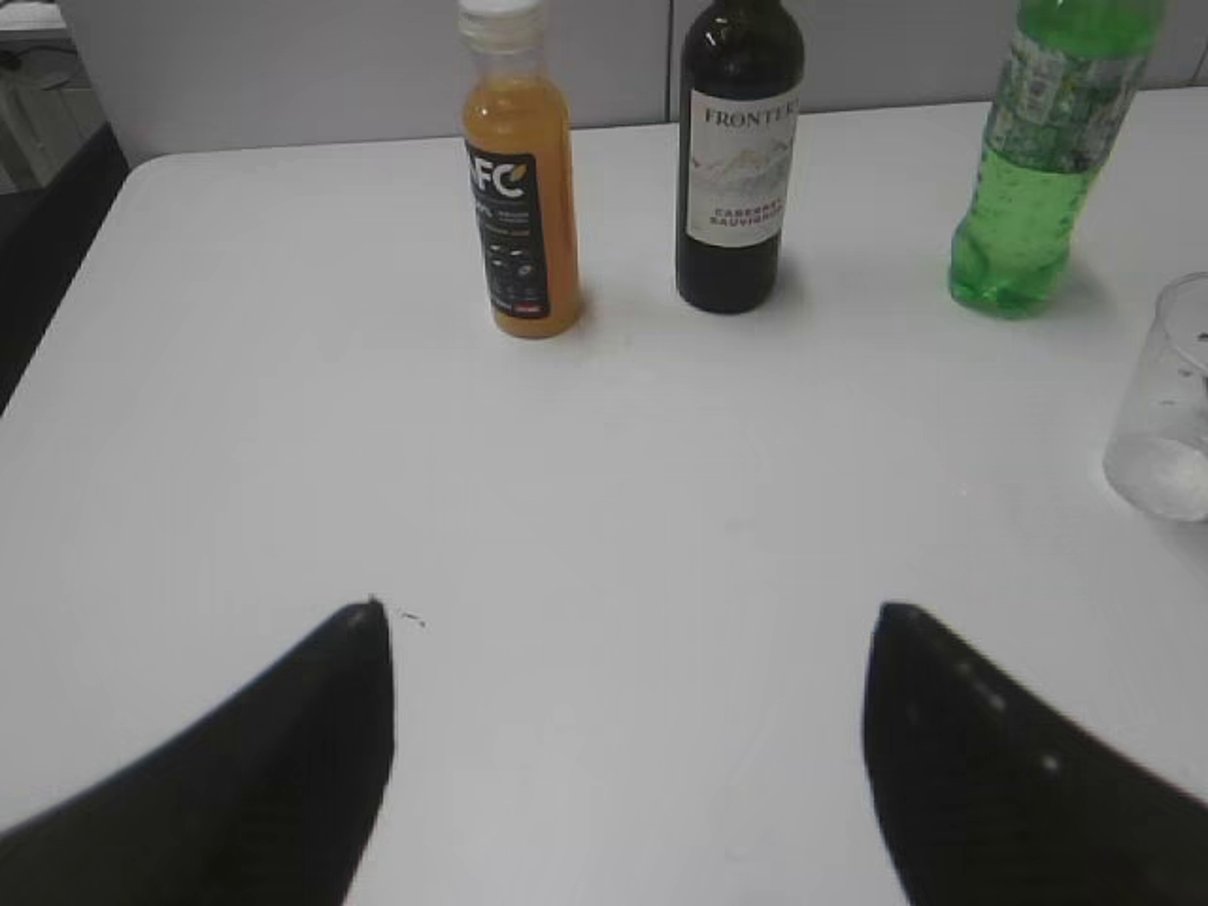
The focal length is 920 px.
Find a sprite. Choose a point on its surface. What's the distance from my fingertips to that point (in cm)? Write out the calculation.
Where the fingertips would meet: pixel (627, 677), depth ≈ 12.0 cm
Sprite: pixel (1039, 153), depth ≈ 45.3 cm
Forward = object depth - fingertip depth = 45.3 - 12.0 = 33.3 cm
Right of the fingertips ≈ 20.6 cm
Down from the fingertips ≈ -16.5 cm
Distance = √(forward² + right² + down²) = √(33.3² + 20.6² + (-16.5)²) = 42.5 cm
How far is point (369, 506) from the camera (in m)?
0.451
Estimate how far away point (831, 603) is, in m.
0.410
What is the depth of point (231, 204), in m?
0.633
